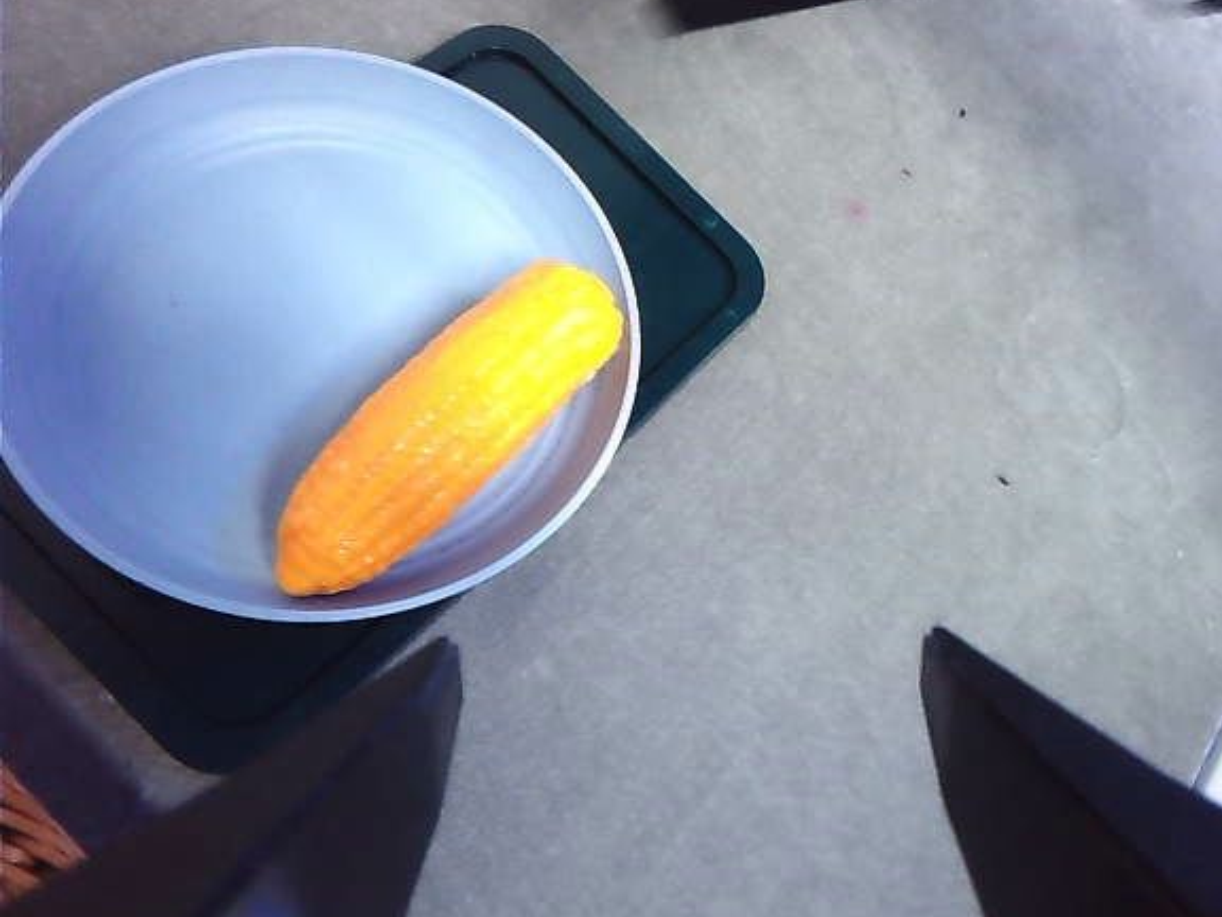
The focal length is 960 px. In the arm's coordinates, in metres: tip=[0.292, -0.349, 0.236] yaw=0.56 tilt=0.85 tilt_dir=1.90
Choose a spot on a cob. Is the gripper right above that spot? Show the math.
Cob: pixel (450, 429)
Going straight down, the gripper lands at: (535, 811)
Error right in the image: about -0.040 m
Error up in the image: about 0.103 m
Image right, in the arm's axes = (cos(yaw), sin(yaw)) = (cos(0.56), sin(0.56)) = (0.847, 0.531)
Image up, in the arm's axes = (-sin(yaw), cos(yaw)) = (-0.531, 0.847)
Move = error right * image right + error up * image up = -0.040 * (0.847, 0.531) + 0.103 * (-0.531, 0.847) = (-0.089, 0.066) m
New position = tip + move = (0.292, -0.349) + (-0.089, 0.066) = (0.203, -0.283) m
Length of the move = sqrt((-0.089)^2 + 0.066^2) = 0.111 m
Lined up (within 0.02 m)? 0.111 >= 0.02, so no
